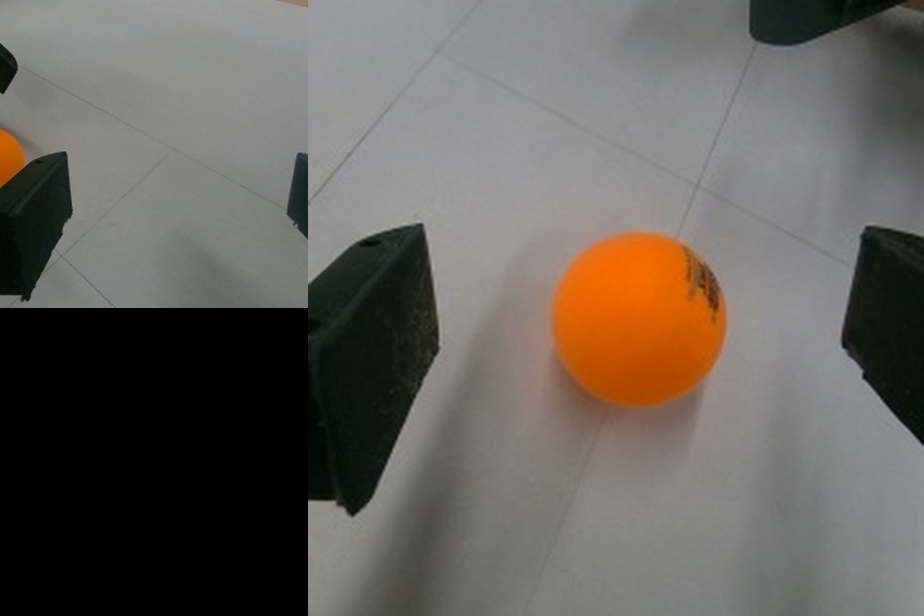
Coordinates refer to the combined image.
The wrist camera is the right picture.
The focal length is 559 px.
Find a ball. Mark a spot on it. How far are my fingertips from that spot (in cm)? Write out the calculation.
Where the fingertips would meet: pixel (630, 284), depth ≈ 10.8 cm
Ball: pixel (640, 319), depth ≈ 11.3 cm
Ahead = object depth − fingertip depth = 11.3 − 10.8 = 0.5 cm
Right of the fingertips ≈ 0.2 cm
Down from the fingertips ≈ 0.7 cm
Distance = √(ahead² + right² + down²) = √(0.5² + 0.2² + 0.7²) = 0.9 cm
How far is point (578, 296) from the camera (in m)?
0.119
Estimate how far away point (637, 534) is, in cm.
13.2
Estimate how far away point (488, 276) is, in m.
0.149
